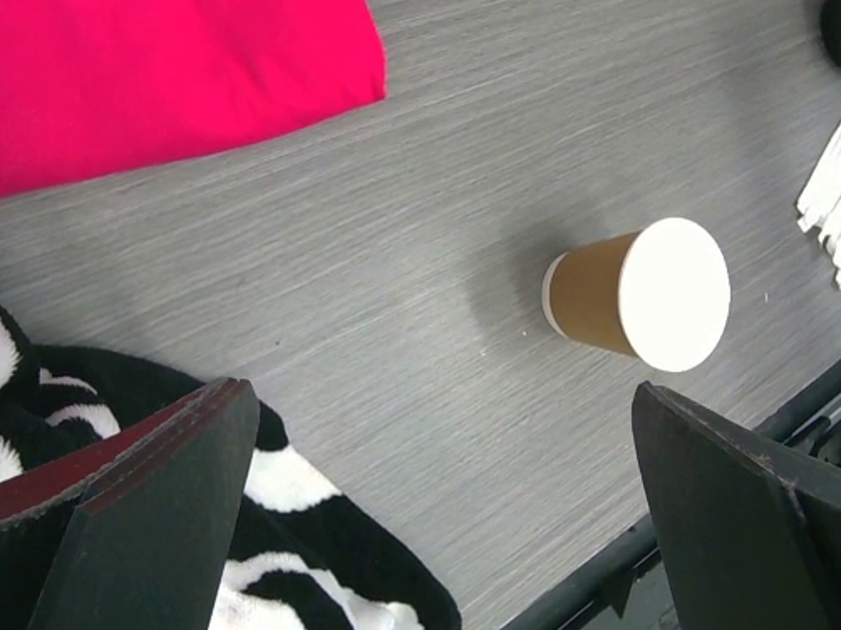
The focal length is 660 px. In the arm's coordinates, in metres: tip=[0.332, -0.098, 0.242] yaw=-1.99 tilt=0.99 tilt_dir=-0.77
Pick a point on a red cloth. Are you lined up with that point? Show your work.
Red cloth: at (99, 39)
Spot straight below the gripper: (247, 354)
Gap right in the picture ≈ -0.072 m
Gap up in the picture ≈ 0.144 m
Picture right, in the arm's axes = (cos(yaw), sin(yaw)) = (cos(-1.99), sin(-1.99)) = (-0.407, -0.913)
Picture up, in the arm's axes = (-sin(yaw), cos(yaw)) = (0.913, -0.407)
Move = gap right × picture right + gap up × picture up = -0.072 × (-0.407, -0.913) + 0.144 × (0.913, -0.407) = (0.161, 0.007) m
Target = tip + move = (0.332, -0.098) + (0.161, 0.007) = (0.493, -0.091) m
Length of the move = √(0.161² + 0.007²) = 0.161 m
Lined up (within 0.02 m)? 0.161 ≥ 0.02, so no
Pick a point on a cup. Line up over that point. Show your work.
Cup: at (647, 295)
Spot straight below the gripper: (247, 354)
Gap right in the picture ≈ 0.197 m
Gap up in the picture ≈ 0.033 m
Picture right, in the arm's axes = (cos(yaw), sin(yaw)) = (cos(-1.99), sin(-1.99)) = (-0.407, -0.913)
Picture up, in the arm's axes = (-sin(yaw), cos(yaw)) = (0.913, -0.407)
Move = gap right × picture right + gap up × picture up = 0.197 × (-0.407, -0.913) + 0.033 × (0.913, -0.407) = (-0.050, -0.193) m
Target = tip + move = (0.332, -0.098) + (-0.050, -0.193) = (0.282, -0.291) m
Length of the move = √((-0.050)² + (-0.193)²) = 0.199 m
Lined up to begin with (within 0.02 m)? 0.199 ≥ 0.02, so no
